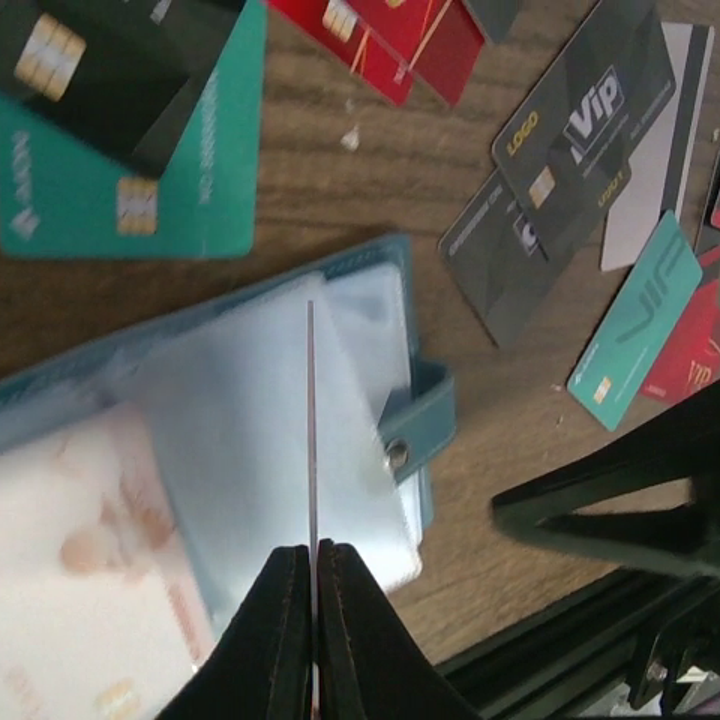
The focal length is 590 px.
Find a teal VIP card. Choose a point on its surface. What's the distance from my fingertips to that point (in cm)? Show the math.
Where the fingertips would meet: at (314, 579), depth ≈ 9.5 cm
Teal VIP card: at (653, 299), depth ≈ 25.4 cm
Ahead = object depth - fingertip depth = 25.4 - 9.5 = 15.9 cm
Right of the fingertips ≈ 14.9 cm
Down from the fingertips ≈ -6.3 cm
Distance = √(ahead² + right² + down²) = √(15.9² + 14.9² + (-6.3)²) = 22.7 cm
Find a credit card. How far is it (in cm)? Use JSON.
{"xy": [563, 150], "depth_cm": 19.2}
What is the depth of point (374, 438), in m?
0.155
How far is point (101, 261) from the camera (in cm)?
12.2
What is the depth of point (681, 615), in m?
0.381
